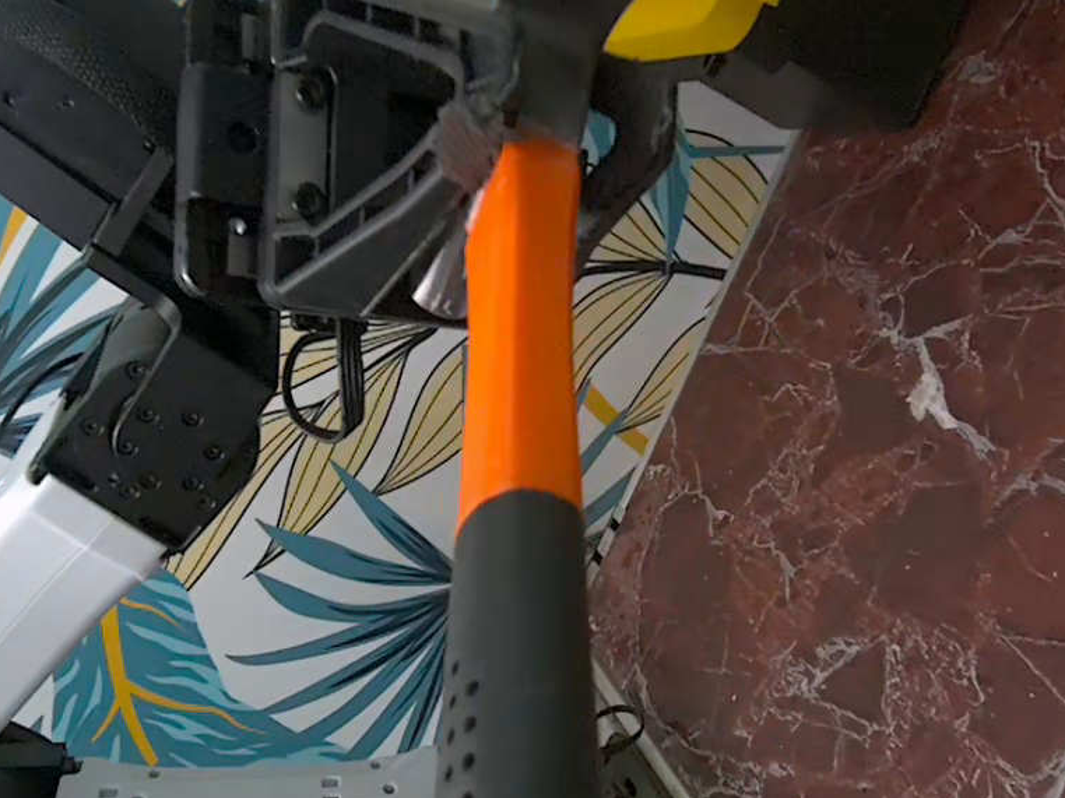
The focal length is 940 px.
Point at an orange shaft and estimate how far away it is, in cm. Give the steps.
Pixel: (520, 317)
Edge pixels: (470, 335), (572, 335)
Span in pixels = 572 - 470 = 102 px
Physical span ≈ 1.4 cm
Distance = focal length · physical span / span in pixels = 940 · 1.4 / 102 = 12.9 cm
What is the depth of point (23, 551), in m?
0.32
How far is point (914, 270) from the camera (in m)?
0.52
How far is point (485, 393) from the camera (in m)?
0.12
